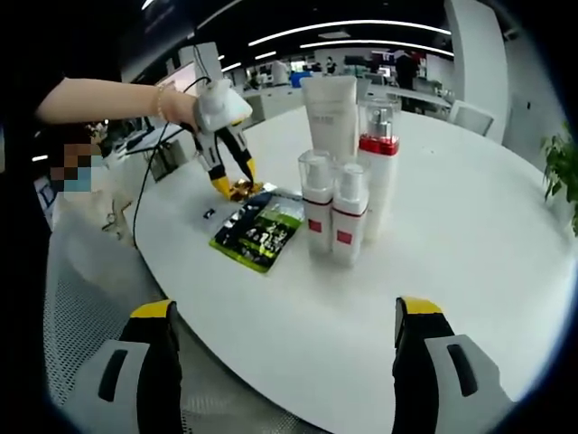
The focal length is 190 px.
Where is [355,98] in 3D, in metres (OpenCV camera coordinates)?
(0.066, -0.115, 0.147)

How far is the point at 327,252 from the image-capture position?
0.215 metres

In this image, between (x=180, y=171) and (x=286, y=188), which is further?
(x=180, y=171)

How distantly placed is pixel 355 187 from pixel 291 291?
0.128m

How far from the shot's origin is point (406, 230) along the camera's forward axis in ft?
0.748

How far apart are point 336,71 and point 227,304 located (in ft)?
17.902

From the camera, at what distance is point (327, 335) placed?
15.5 centimetres

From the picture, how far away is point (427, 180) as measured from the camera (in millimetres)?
302

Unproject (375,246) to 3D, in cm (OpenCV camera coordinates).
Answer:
(11.2, 3.5, 22.1)

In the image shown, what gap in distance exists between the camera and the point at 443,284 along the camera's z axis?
157mm

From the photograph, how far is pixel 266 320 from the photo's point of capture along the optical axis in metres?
0.177

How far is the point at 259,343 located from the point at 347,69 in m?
5.494

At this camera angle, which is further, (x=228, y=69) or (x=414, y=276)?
(x=228, y=69)

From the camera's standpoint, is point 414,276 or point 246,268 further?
point 246,268

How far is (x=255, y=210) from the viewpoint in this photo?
31.1 centimetres

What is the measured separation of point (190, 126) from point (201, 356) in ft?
1.123

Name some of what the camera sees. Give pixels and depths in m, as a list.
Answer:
- tall white tube (330, 113): 0.167 m

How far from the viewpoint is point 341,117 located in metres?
0.163
